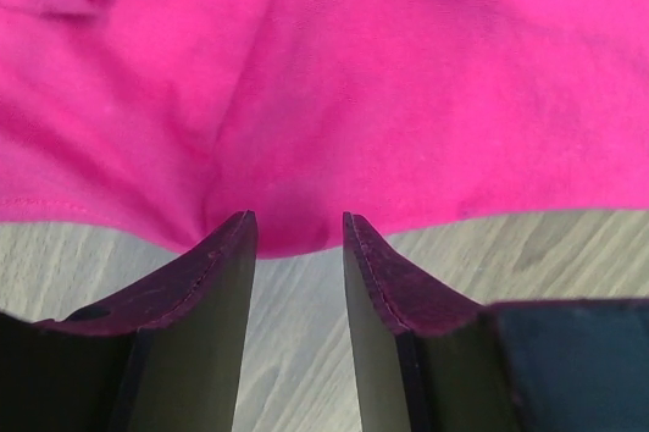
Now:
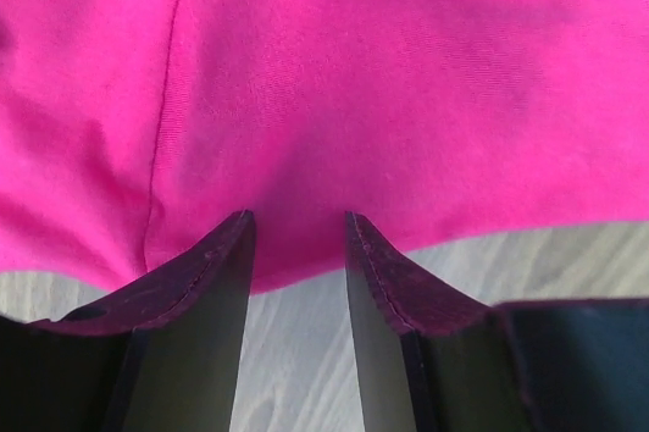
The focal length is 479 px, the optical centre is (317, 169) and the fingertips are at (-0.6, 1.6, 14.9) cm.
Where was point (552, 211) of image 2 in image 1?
[549, 197]
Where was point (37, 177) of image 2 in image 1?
[119, 124]
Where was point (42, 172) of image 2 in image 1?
[124, 120]
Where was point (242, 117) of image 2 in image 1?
[310, 93]
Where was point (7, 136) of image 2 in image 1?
[95, 83]
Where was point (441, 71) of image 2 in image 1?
[479, 72]
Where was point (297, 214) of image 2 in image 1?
[340, 186]
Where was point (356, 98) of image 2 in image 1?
[409, 87]
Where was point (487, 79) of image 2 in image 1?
[515, 82]
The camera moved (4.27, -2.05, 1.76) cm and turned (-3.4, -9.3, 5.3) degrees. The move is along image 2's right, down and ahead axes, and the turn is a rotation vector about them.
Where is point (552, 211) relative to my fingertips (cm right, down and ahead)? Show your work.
Match in image 1: (549, 197)
Lens distortion: small
Without the rotation = (549, 197) rotated by (3.4, 9.3, -5.3) degrees = (654, 142)
Shift in x = 654 - 552 = 102 px
Pixels from centre = 654 - 317 = 337 px
Depth = (focal length · move right - pixels from centre · move ahead) / shift = (479 · 4.27 - 337 · 1.76) / 102 = (2045.33 - 593.12) / 102 = 1452.21 / 102 = 14.2 cm
Right of the camera = (x - centre x) · depth / focal length = (552 - 317) · 14.2 / 479 = 7.0 cm
Down from the camera = (y - centre y) · depth / focal length = (211 - 169) · 14.2 / 479 = 1.2 cm
From the fingertips = (right, down, depth) - fingertips = (7.0, 1.2, 14.2) - (-0.6, 1.6, 14.9) = (7.6, -0.4, -0.7) cm
Between the fingers? no
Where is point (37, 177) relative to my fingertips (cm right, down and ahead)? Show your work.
Match in image 1: (119, 124)
Lens distortion: small
Without the rotation = (119, 124) rotated by (3.4, 9.3, -5.3) degrees = (200, 112)
Shift in x = 200 - 37 = 163 px
Pixels from centre = 200 - 317 = -117 px
Depth = (focal length · move right - pixels from centre · move ahead) / shift = (479 · 4.27 - (-117) · 1.76) / 163 = (2045.33 - (-205.92)) / 163 = 2251.25 / 163 = 13.8 cm
Right of the camera = (x - centre x) · depth / focal length = (37 - 317) · 13.8 / 479 = -8.1 cm
Down from the camera = (y - centre y) · depth / focal length = (177 - 169) · 13.8 / 479 = 0.2 cm
From the fingertips = (right, down, depth) - fingertips = (-8.1, 0.2, 13.8) - (-0.6, 1.6, 14.9) = (-7.5, -1.4, -1.1) cm
Between the fingers? no
